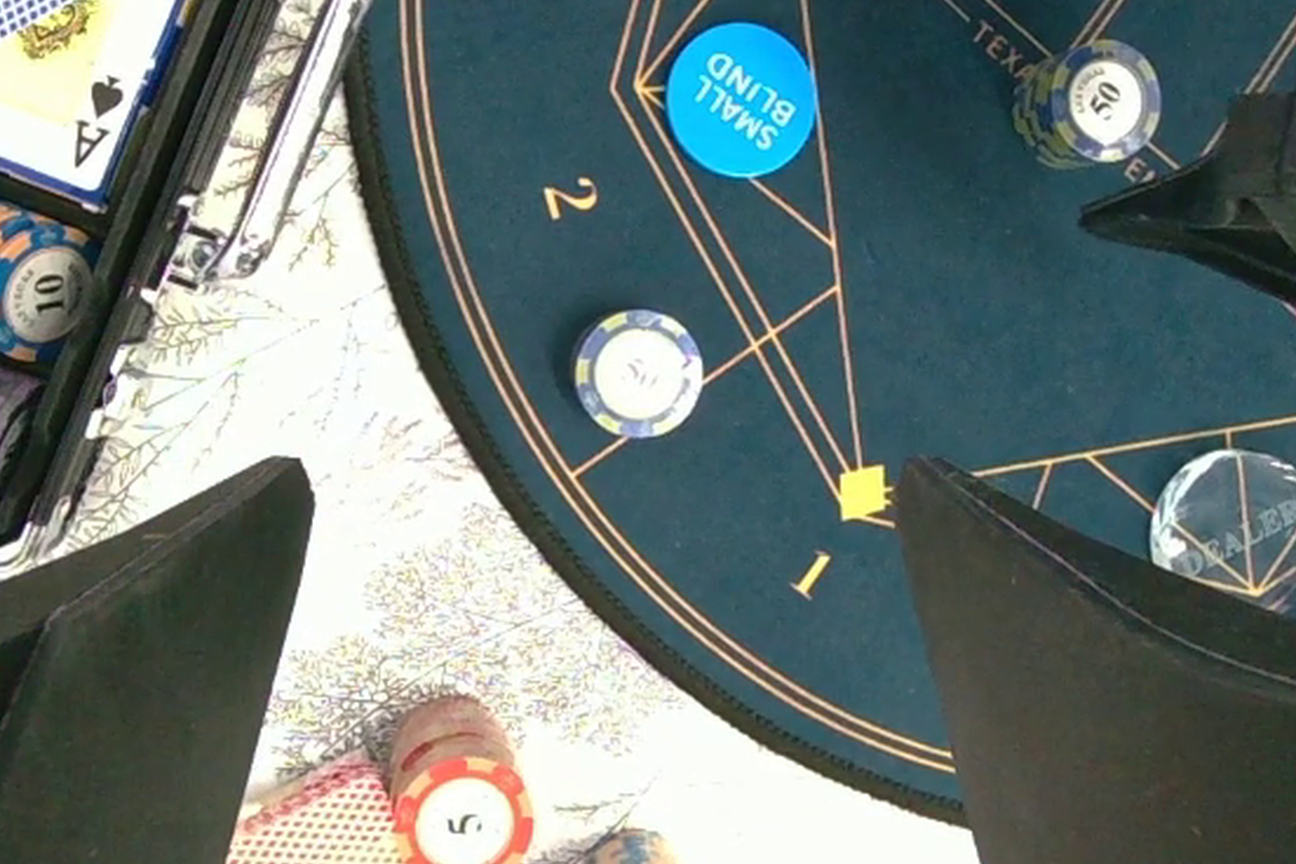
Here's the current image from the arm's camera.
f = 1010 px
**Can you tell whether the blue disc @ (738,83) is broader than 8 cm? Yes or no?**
No

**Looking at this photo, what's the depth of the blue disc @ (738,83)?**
About 33.0 cm

